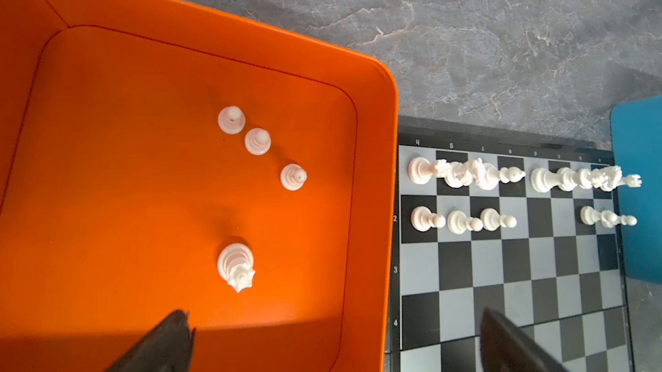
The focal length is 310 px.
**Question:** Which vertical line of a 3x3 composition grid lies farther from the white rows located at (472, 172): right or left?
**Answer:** left

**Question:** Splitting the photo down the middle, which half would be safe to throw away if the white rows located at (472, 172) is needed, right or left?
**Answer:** left

